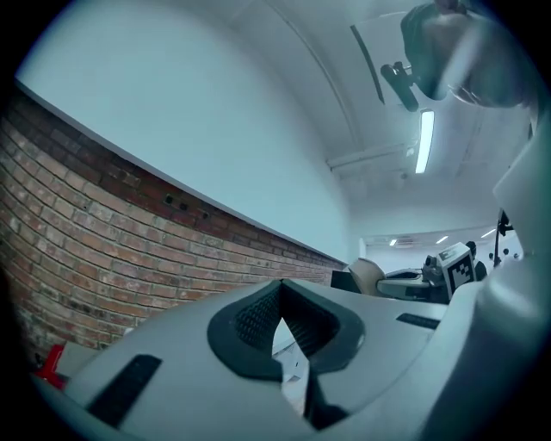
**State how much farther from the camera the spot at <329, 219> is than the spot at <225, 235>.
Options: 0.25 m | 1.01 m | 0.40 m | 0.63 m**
1.01 m

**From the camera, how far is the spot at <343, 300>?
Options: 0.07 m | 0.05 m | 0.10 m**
0.07 m

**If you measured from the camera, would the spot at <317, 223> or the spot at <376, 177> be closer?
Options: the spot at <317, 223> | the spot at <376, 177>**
the spot at <317, 223>

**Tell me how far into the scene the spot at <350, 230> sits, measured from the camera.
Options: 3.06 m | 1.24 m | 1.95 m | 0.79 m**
3.06 m

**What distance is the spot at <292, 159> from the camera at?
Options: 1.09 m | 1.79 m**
1.09 m

